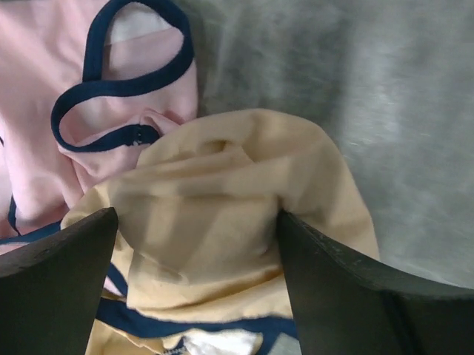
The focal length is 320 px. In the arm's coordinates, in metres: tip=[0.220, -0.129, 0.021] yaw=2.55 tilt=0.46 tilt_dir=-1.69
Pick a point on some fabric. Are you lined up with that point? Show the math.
Fabric: pixel (246, 164)
Where the gripper would land: (196, 216)
Gap right in the picture ≈ 0.022 m
Gap up in the picture ≈ 0.033 m
Picture right, in the arm's axes = (cos(yaw), sin(yaw)) = (cos(2.55), sin(2.55)) = (-0.830, 0.558)
Picture up, in the arm's axes = (-sin(yaw), cos(yaw)) = (-0.558, -0.830)
Move = gap right · picture right + gap up · picture up = 0.022 · (-0.830, 0.558) + 0.033 · (-0.558, -0.830) = (-0.037, -0.015) m
New position = tip + move = (0.220, -0.129) + (-0.037, -0.015) = (0.183, -0.144) m
Length of the move = √((-0.037)² + (-0.015)²) = 0.040 m
Lined up (within 0.02 m)? 0.040 ≥ 0.02, so no
